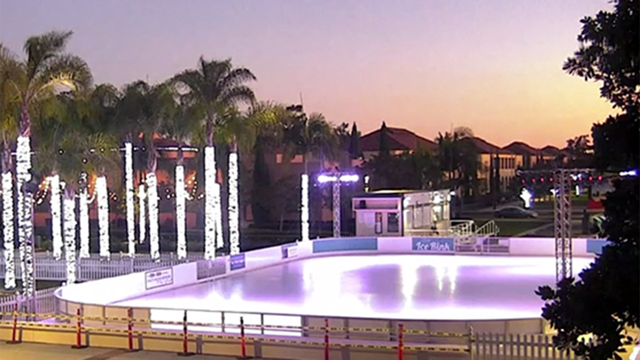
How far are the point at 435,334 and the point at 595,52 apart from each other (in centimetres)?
862

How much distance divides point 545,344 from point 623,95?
6.71 meters

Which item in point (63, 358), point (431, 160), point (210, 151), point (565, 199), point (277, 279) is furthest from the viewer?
point (431, 160)

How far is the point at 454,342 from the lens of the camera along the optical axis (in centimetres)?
1480

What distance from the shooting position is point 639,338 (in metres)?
12.9

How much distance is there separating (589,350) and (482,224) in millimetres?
54646

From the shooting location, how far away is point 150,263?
32.5m

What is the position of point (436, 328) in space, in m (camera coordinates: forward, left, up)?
(15.93, -2.18, -2.79)

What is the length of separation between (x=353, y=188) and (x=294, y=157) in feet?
14.7

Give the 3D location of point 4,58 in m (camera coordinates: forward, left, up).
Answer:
(23.75, 8.85, 3.41)

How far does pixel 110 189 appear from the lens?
48500mm

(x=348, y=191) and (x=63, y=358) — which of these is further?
(x=348, y=191)

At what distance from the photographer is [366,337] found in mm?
16031

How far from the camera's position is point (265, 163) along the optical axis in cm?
5653

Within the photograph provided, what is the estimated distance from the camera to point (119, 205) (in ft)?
169

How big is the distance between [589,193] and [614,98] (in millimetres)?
47616

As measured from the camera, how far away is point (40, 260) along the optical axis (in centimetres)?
3209

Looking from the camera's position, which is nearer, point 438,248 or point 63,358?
point 63,358

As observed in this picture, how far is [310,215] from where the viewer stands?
56.1m

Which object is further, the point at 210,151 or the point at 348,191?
the point at 348,191

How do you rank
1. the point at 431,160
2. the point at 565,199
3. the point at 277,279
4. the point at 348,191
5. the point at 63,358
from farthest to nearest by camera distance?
the point at 431,160 > the point at 348,191 > the point at 277,279 > the point at 565,199 > the point at 63,358

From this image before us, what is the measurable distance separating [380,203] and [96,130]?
1514 cm

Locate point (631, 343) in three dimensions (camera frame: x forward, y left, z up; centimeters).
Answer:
(721, -265, -139)
